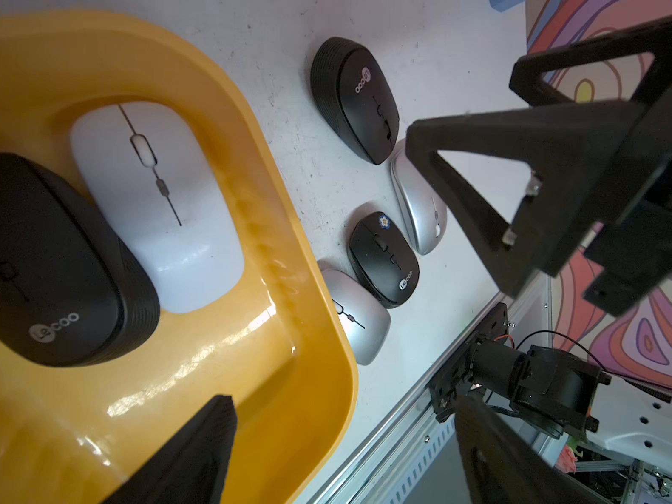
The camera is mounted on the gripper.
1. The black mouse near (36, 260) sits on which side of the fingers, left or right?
Left
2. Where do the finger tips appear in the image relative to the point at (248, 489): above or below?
Above
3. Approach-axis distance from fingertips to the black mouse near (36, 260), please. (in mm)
44 millimetres
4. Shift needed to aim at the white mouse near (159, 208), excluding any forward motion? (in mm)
Left 95 millimetres and up 40 millimetres
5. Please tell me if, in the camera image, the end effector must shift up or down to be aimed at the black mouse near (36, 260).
Up
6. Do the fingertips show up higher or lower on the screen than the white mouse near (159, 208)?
Lower
